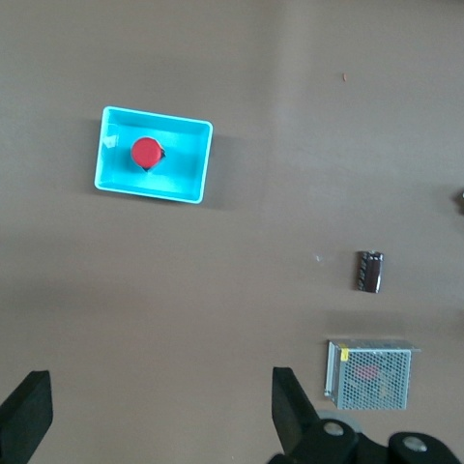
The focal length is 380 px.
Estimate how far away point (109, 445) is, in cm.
61.3
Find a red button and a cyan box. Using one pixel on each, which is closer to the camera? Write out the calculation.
Red button: at (147, 153), depth ≈ 48.4 cm
Cyan box: at (187, 166), depth ≈ 56.3 cm
Depths: 48.4 < 56.3
Closer: red button
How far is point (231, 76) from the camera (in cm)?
55.0
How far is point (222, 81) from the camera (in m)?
0.550
